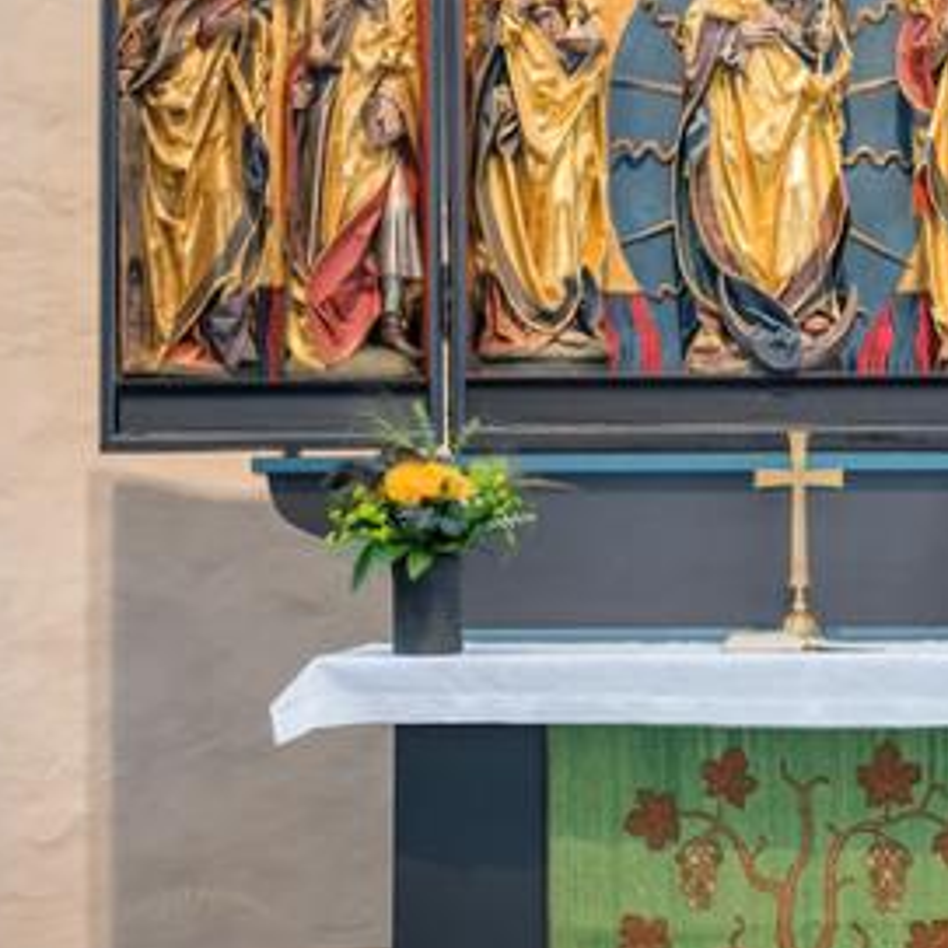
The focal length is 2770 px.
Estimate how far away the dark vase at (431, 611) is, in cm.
565.2
